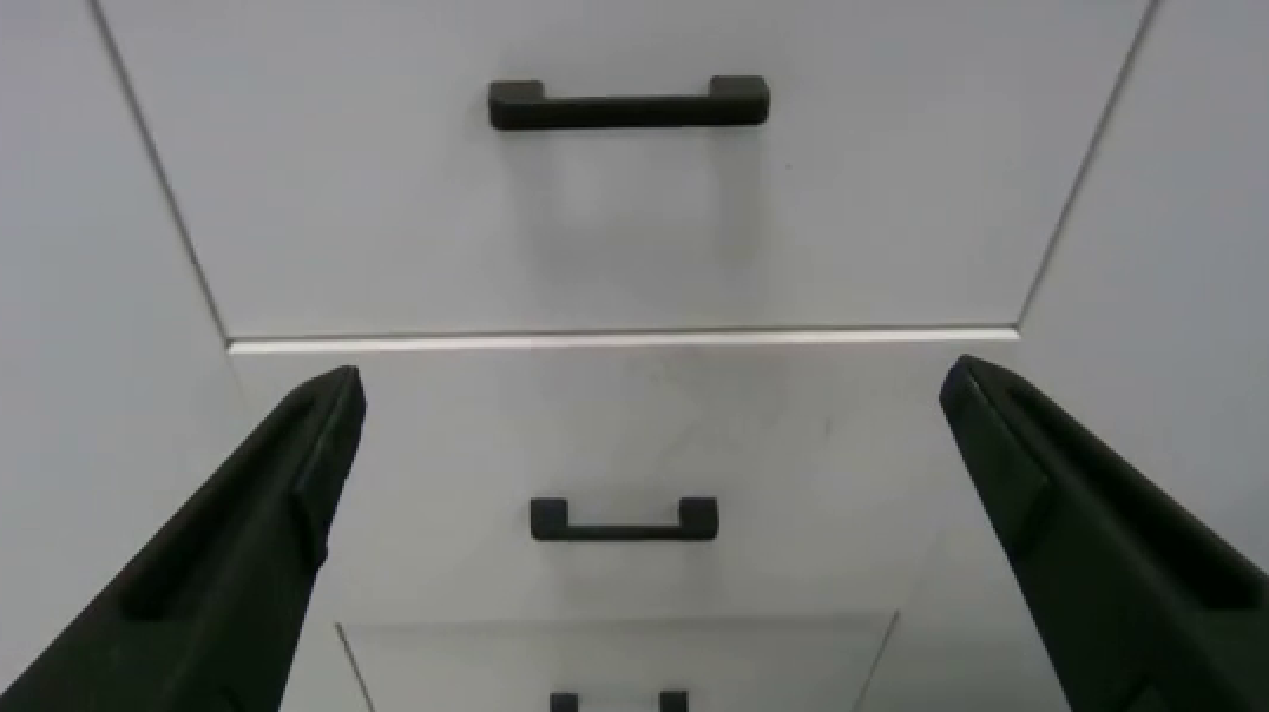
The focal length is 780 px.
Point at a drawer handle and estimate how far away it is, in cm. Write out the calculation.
Location: (734, 102)
Edge pixels: (489, 106), (769, 100)
Apparent size = sqrt((769 - 489)**2 + (106 - 100)**2) = 280 px
Actual size ~ 10.0 cm
Depth = focal length * actual size / apparent size = 780 * 10.0 / 280 = 27.9 cm
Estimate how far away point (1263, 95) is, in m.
0.30
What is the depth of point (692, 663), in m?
0.53
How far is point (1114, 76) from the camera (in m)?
0.29
